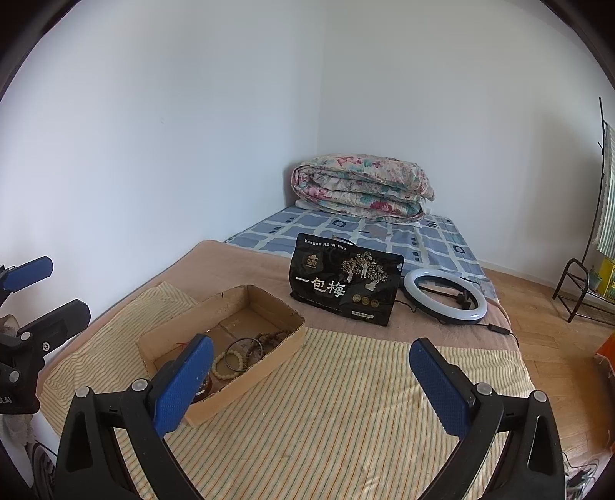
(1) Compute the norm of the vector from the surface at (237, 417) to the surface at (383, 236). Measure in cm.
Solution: approximately 88.9cm
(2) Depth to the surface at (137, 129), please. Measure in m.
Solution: approximately 0.397m
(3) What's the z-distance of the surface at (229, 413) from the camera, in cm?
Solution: approximately 28.3cm
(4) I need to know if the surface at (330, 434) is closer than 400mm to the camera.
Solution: yes
